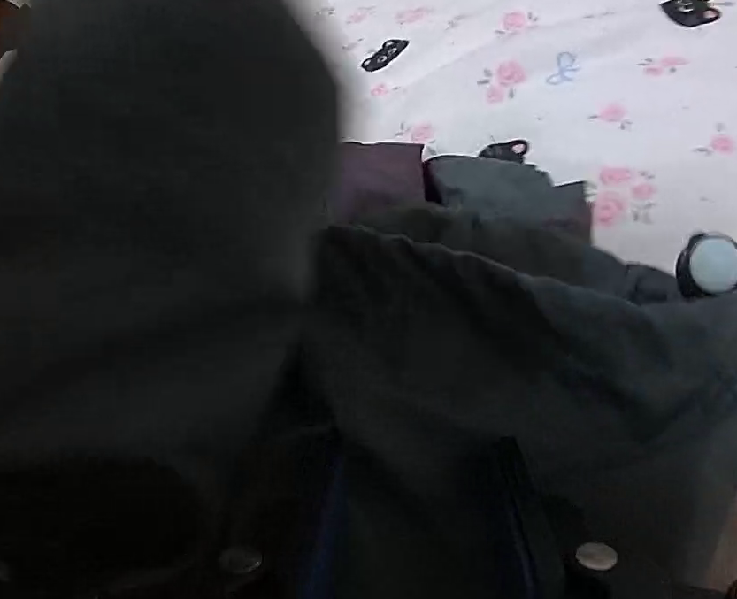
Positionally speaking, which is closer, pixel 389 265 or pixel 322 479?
pixel 322 479

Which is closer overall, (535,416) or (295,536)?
(295,536)

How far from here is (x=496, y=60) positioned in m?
0.240

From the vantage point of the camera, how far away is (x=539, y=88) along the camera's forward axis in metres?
0.215

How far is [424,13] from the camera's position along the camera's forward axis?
30.6 cm

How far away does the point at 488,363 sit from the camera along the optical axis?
0.121 m

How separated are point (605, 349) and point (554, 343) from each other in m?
0.012

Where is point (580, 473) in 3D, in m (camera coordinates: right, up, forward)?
(0.045, -0.038, 0.107)

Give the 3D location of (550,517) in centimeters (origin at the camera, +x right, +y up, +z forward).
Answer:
(3.2, -3.9, 8.7)

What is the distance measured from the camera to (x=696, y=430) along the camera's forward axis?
106 mm

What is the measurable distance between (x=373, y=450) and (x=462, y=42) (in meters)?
0.231

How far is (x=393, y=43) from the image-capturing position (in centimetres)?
30.4

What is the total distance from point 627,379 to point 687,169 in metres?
0.094

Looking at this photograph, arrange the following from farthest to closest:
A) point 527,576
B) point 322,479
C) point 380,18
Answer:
point 380,18, point 322,479, point 527,576

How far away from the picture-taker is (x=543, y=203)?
0.576 feet

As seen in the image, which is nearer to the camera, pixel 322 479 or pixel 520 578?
pixel 520 578

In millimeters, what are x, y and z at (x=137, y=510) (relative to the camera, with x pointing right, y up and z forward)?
(-46, -40, 94)

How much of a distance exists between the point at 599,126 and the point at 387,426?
14.3cm

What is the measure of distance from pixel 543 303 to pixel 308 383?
0.057 meters

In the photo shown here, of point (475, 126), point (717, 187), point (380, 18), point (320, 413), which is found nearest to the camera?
point (320, 413)

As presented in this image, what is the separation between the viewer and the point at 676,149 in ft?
0.540

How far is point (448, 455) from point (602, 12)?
0.731ft

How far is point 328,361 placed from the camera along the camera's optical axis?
0.416ft
